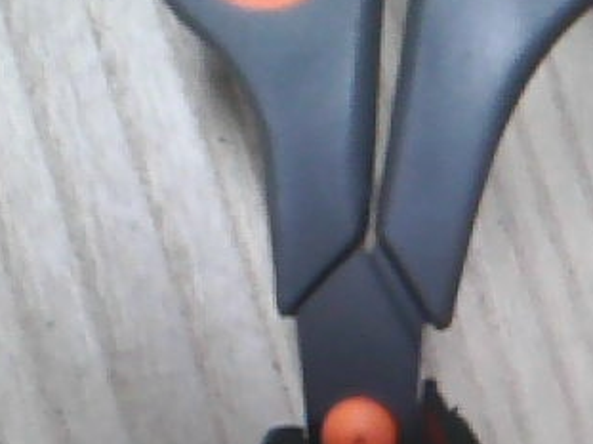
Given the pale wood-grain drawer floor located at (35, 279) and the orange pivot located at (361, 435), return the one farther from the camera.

Looks like the pale wood-grain drawer floor.

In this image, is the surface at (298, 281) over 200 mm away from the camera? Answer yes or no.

No

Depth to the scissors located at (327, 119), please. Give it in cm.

It's 10.0 cm away.

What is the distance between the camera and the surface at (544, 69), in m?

I'd estimate 0.174 m.

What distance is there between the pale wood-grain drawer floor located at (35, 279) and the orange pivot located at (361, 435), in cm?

Around 6.8 cm, point to point.

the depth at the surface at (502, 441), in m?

That's 0.159 m.

